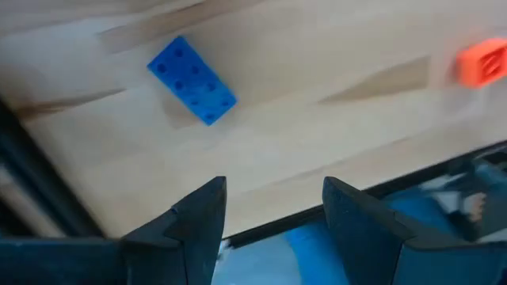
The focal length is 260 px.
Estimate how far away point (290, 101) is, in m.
0.23
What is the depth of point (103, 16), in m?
0.18
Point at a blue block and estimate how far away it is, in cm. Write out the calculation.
Pixel: (192, 70)
Endpoints: (163, 50), (224, 113)
Span in the image = sqrt((224 - 163)**2 + (113 - 50)**2) = 88 px
True span ~ 6.2 cm
Distance from the camera = focal length * true span / span in the image = 260 * 6.2 / 88 = 18.3 cm
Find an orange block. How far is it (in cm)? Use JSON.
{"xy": [482, 62], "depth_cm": 23.2}
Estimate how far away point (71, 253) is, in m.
0.04
